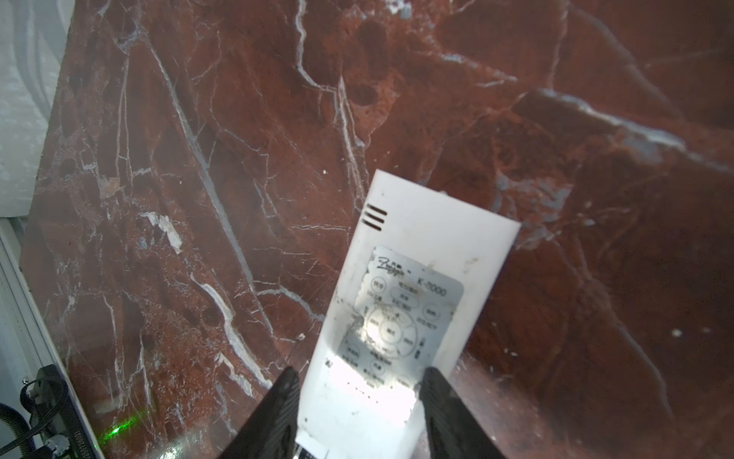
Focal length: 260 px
(1) If you stretched a string from the surface at (442, 109) straight to the surface at (660, 409), how long would it be? Tell me briefly.
Solution: I get 121 millimeters.
(2) Is the surface at (216, 147) at less than 350 millimeters from the camera?
Solution: yes
(3) What distance is the surface at (176, 91) from the camera at? Tell me briefly.
Solution: Estimated at 179 millimeters.
(4) Check whether the surface at (196, 55) lies at a greater depth than the surface at (466, 26).
Solution: yes
(5) How far away from the viewer does the surface at (442, 109) sit? Tell me briefly.
Solution: Roughly 107 millimeters.
(6) Does the surface at (265, 285) lie beyond 300 millimeters of the camera?
Solution: no
(7) Not the pixel distance, the real one: how far is the surface at (466, 26) from the surface at (196, 55)? Tell me briefly.
Solution: Somewhere around 166 millimeters.
(8) Find the depth of the surface at (660, 409). Tell me briefly.
Solution: I'd say 83 millimeters.
